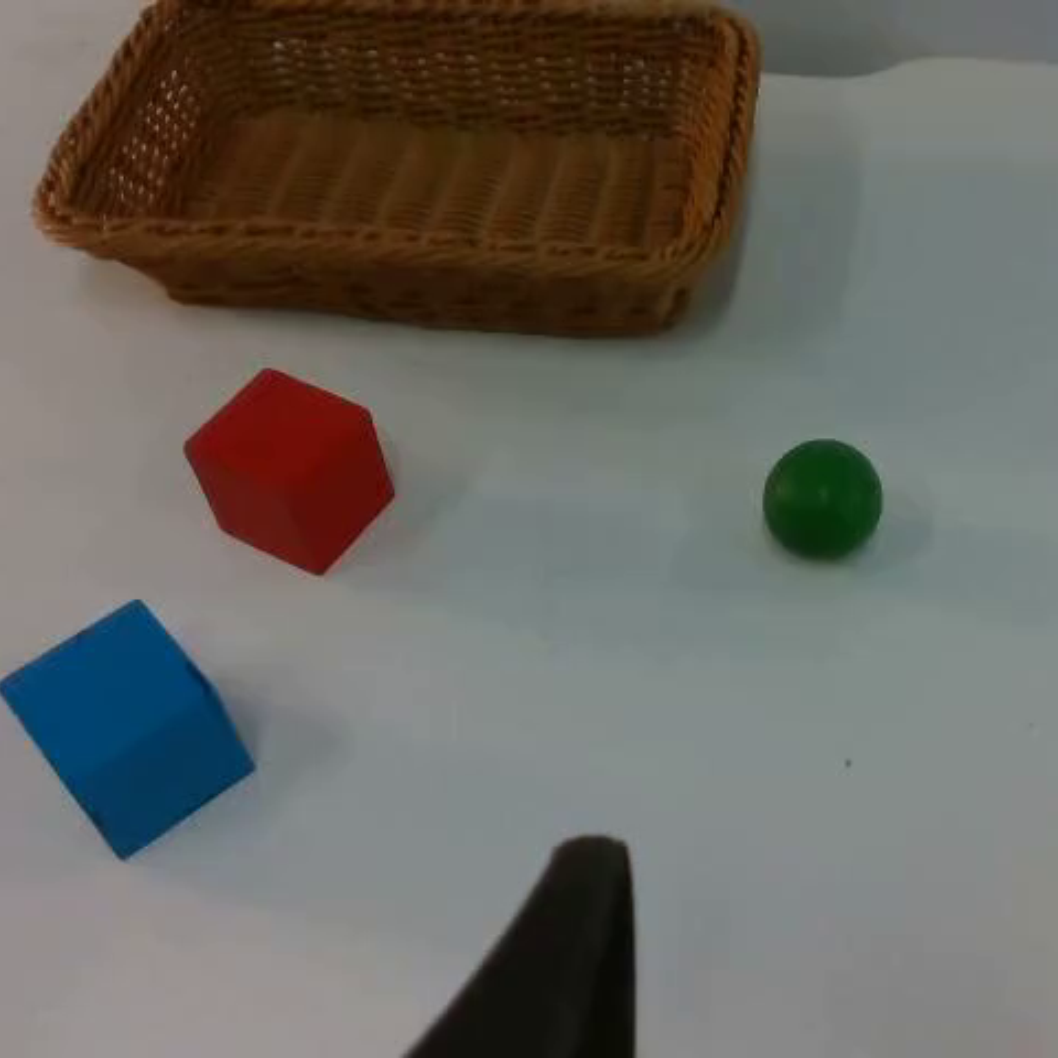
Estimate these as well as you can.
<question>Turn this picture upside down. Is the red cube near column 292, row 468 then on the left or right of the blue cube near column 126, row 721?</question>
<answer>Left</answer>
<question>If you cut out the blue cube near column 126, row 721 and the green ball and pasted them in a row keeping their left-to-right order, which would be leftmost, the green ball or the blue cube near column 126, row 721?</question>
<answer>The blue cube</answer>
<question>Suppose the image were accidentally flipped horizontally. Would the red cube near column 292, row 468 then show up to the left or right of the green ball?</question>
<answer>Right</answer>
